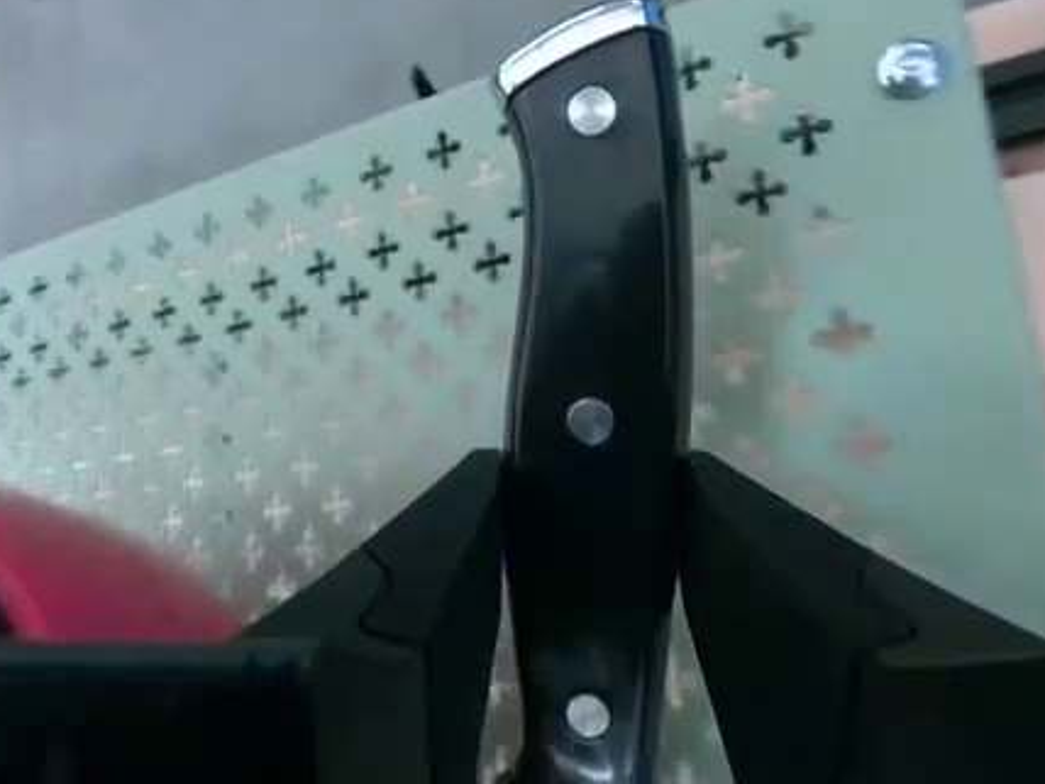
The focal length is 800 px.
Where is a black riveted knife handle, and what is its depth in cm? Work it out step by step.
Position in the image: (589, 370)
Endpoints: (509, 390), (690, 387)
Apparent span = sqrt((690 - 509)**2 + (390 - 387)**2) = 181 px
Physical span ~ 2.2 cm
Distance = focal length * physical span / apparent span = 800 * 2.2 / 181 = 9.7 cm
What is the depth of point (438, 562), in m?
0.07
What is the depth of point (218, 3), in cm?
166.1
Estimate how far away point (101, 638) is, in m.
0.09
